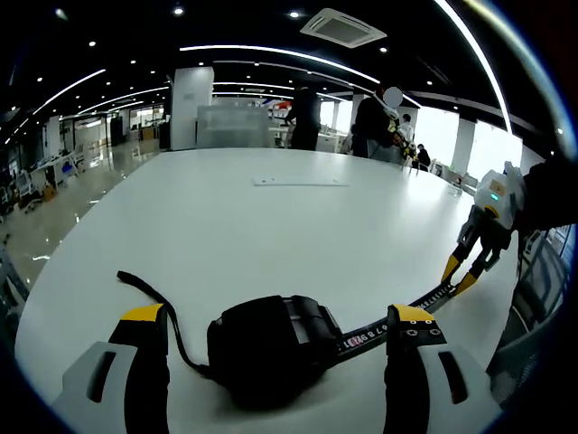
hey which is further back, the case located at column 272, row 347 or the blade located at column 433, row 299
The blade.
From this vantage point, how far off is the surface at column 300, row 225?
Approximately 0.336 meters.
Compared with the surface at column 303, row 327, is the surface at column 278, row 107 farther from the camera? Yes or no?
Yes.
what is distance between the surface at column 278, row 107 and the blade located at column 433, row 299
Approximately 6.336 meters.
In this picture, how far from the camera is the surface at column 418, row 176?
Approximately 1.091 meters.
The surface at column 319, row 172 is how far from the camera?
Approximately 0.678 meters.
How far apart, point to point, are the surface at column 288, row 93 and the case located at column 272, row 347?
Approximately 6.783 meters.
